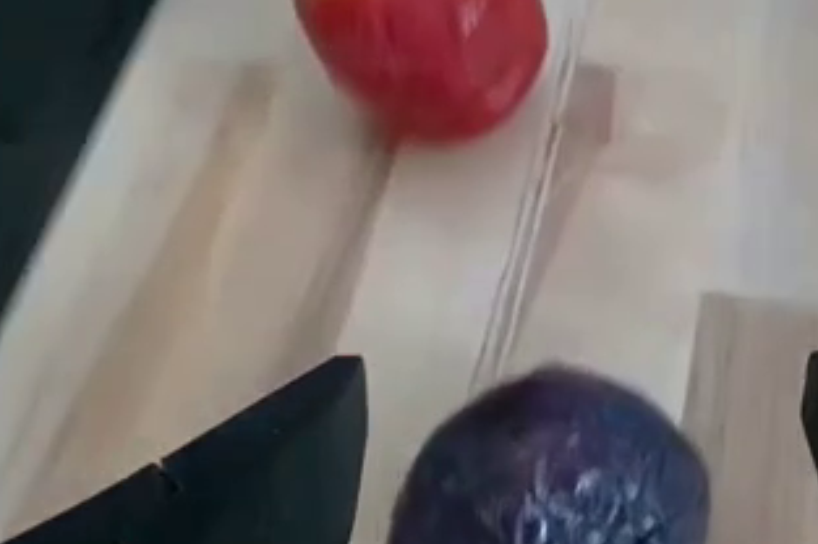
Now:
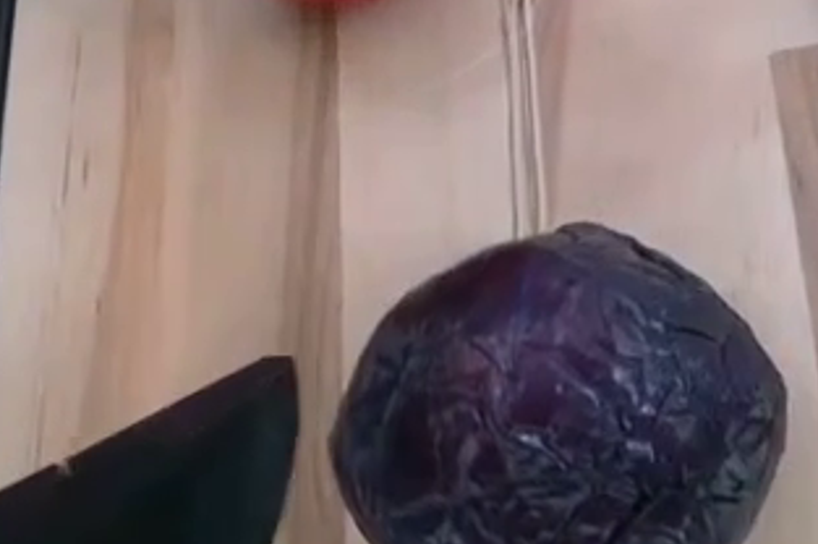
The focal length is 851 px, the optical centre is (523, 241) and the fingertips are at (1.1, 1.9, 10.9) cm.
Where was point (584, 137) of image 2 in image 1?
[554, 300]
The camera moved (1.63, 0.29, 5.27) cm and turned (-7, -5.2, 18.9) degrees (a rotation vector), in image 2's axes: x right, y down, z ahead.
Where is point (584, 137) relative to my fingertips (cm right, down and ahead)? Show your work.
Same point in image 1: (554, 300)
Lens distortion: small
Without the rotation = (554, 300) rotated by (7, 5.2, -18.9) degrees = (631, 172)
Shift in x = 631 − 584 = 47 px
Pixels from centre = 631 − 523 = 108 px
Depth = (focal length × move right − pixels from centre × move ahead) / shift = (851 × 1.63 − 108 × 5.27) / 47 = (1387.13 − 569.16) / 47 = 817.97 / 47 = 17.4 cm
Right of the camera = (x − centre x) × depth / focal length = (584 − 523) × 17.4 / 851 = 1.2 cm
Down from the camera = (y − centre y) × depth / focal length = (137 − 241) × 17.4 / 851 = -2.1 cm
From the fingertips = (right, down, depth) − fingertips = (1.2, -2.1, 17.4) − (1.1, 1.9, 10.9) = (0.1, -4.0, 6.5) cm
Would closing now pinch that exact spot? no
